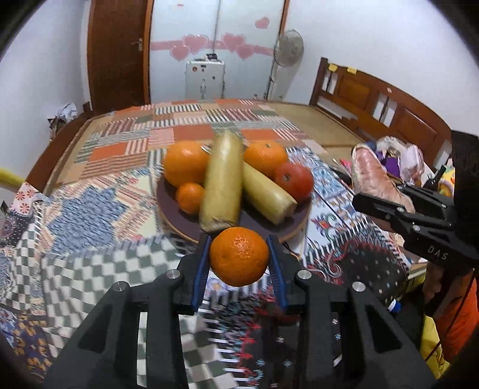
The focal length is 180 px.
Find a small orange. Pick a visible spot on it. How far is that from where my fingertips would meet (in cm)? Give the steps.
Where the fingertips would meet: at (239, 240), depth ~ 13.1 cm
Small orange: at (238, 251), depth ~ 9.8 cm
Forward = object depth - fingertip depth = 9.8 - 13.1 = -3.3 cm
Right of the fingertips ~ 0.0 cm
Down from the fingertips ~ -0.2 cm
Total distance = sqrt(forward**2 + right**2 + down**2) = sqrt((-3.3)**2 + 0.0**2 + (-0.2)**2) = 3.3 cm
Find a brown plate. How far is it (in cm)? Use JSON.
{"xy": [185, 224], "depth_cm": 18.1}
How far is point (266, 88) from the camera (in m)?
2.053
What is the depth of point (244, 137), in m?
0.793
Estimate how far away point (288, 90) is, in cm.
186.5
